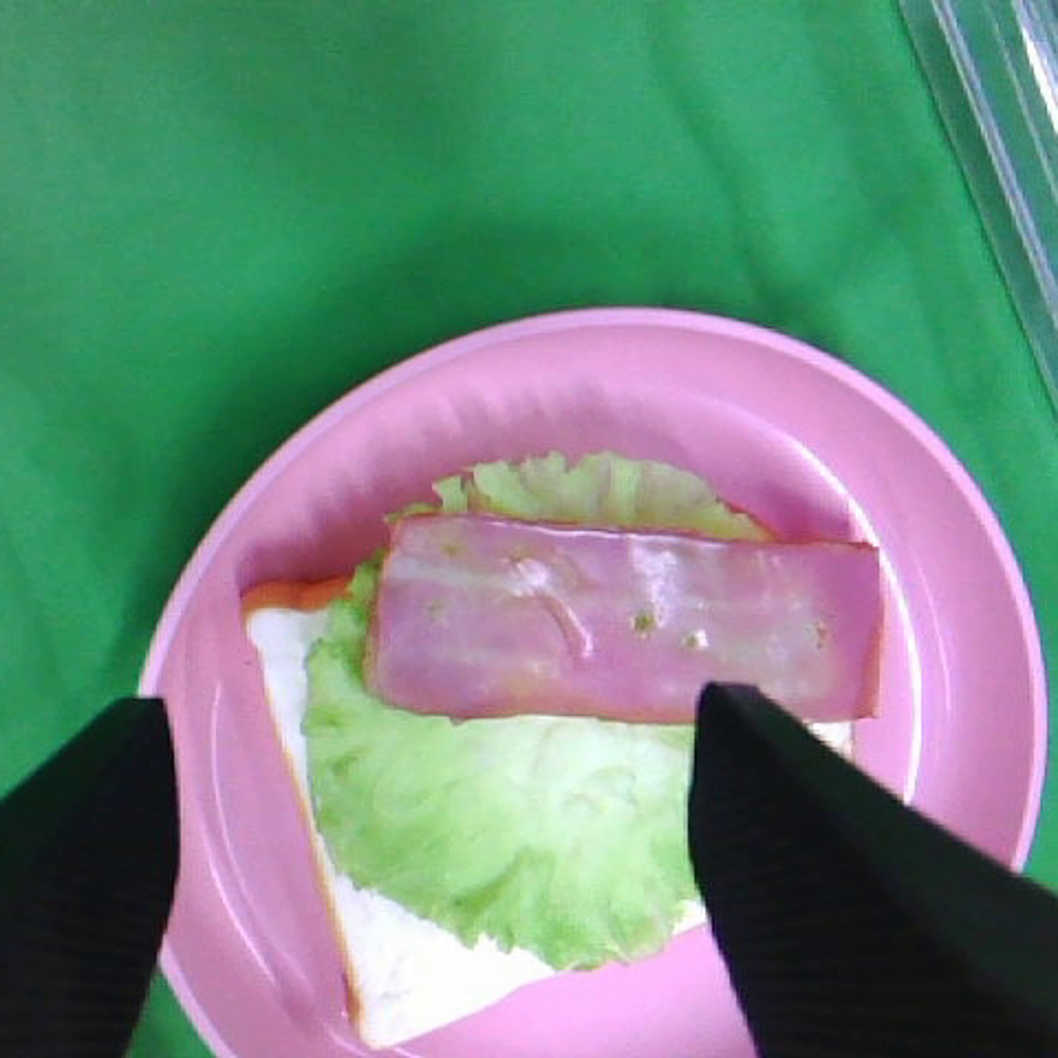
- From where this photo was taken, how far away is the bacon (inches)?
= 9.2
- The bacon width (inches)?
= 1.6
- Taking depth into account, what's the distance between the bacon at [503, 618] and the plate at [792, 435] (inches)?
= 3.3
